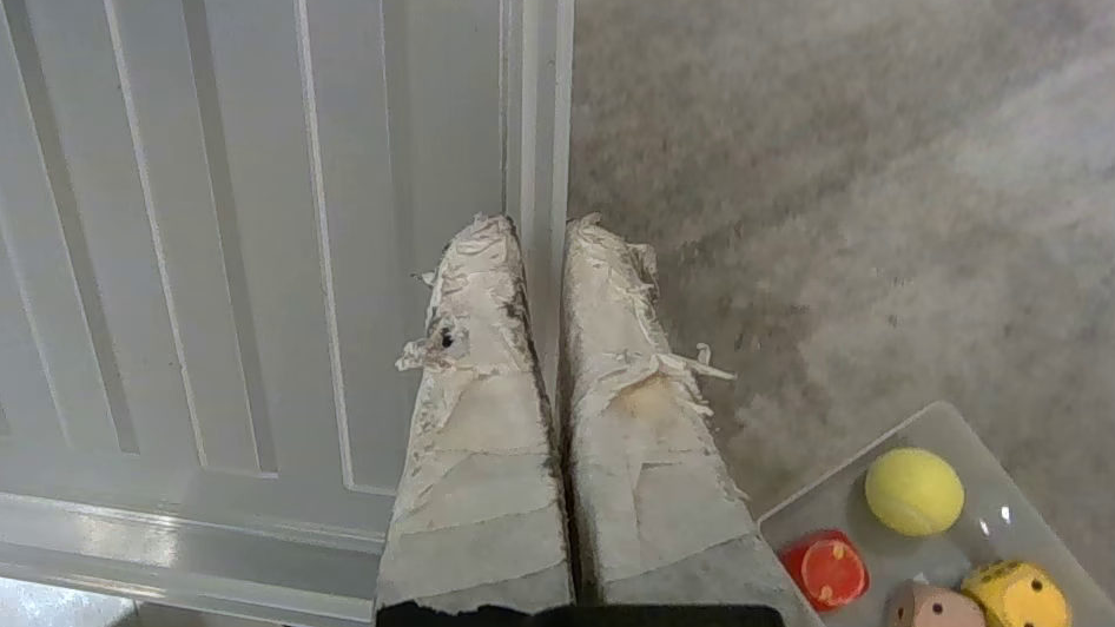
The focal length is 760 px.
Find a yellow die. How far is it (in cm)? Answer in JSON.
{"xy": [1028, 612], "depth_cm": 53.8}
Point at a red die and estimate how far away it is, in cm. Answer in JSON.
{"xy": [824, 561], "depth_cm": 55.8}
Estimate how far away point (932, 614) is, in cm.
54.3
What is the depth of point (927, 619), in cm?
54.3
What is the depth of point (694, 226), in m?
0.689
